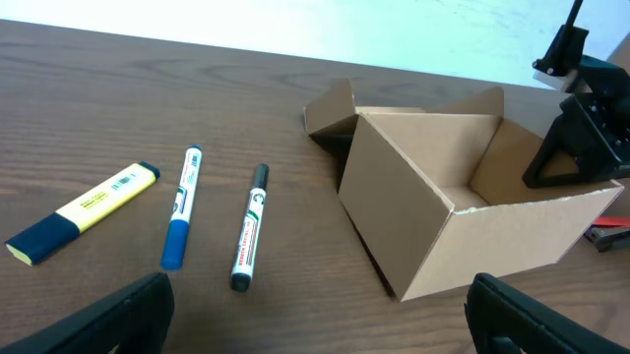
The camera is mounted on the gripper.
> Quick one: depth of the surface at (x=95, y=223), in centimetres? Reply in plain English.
The distance from the camera to the surface at (x=95, y=223) is 25.6 cm.
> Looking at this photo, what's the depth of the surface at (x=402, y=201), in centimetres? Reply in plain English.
The surface at (x=402, y=201) is at a depth of 24.3 cm.
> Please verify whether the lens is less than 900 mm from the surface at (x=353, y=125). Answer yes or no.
yes
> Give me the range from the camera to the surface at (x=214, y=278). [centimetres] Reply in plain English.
In camera coordinates, the surface at (x=214, y=278) has a depth of 24.6 cm.
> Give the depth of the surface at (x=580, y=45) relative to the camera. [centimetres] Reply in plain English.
From the viewpoint of this photo, the surface at (x=580, y=45) is 27.3 cm away.
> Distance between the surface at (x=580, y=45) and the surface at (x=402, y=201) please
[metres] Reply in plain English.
The surface at (x=580, y=45) and the surface at (x=402, y=201) sit about 0.211 m from each other.
